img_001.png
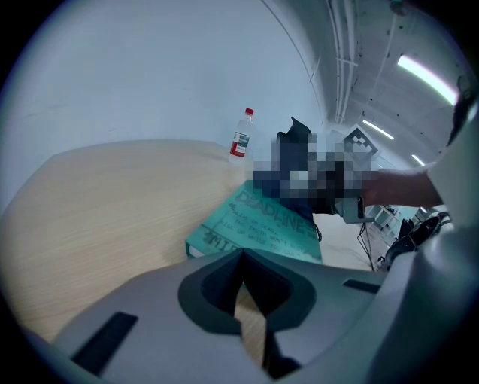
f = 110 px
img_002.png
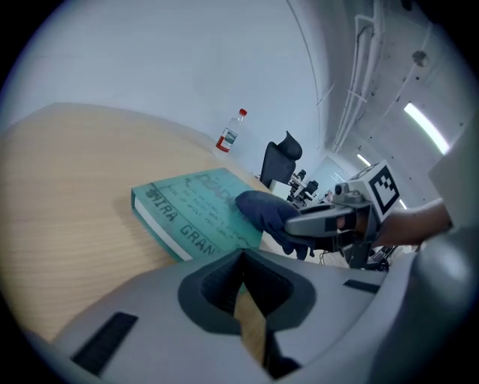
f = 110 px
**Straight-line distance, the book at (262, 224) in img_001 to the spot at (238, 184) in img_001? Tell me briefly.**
~7.3 inches

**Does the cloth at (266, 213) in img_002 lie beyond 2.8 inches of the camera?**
Yes.

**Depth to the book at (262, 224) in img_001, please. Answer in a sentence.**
It's roughly 6.4 inches from the lens.

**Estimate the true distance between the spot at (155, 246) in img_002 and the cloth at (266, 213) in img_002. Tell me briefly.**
Close to 6.0 inches.

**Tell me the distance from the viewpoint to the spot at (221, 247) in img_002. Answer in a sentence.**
That's 4.7 inches.

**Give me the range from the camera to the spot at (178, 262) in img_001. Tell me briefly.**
Approximately 4.4 inches.

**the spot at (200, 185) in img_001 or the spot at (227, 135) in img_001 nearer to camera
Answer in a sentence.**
The spot at (200, 185) in img_001 is the nearer one.

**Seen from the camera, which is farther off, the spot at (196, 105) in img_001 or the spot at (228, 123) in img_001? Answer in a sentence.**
The spot at (228, 123) in img_001 is more distant.

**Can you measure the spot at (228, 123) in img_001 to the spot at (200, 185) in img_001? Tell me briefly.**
Just about 30.2 inches.

